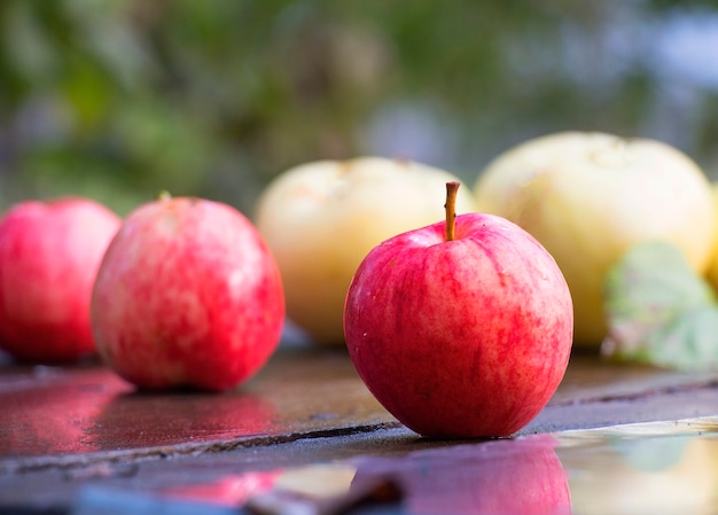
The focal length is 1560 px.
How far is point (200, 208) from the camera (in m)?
0.542
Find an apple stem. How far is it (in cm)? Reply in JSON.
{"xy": [451, 208], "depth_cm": 42.9}
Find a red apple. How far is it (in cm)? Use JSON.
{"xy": [461, 325], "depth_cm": 41.2}
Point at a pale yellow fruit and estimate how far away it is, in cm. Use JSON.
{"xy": [601, 208], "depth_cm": 63.4}
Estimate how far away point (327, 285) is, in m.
0.667
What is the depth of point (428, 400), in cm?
41.8
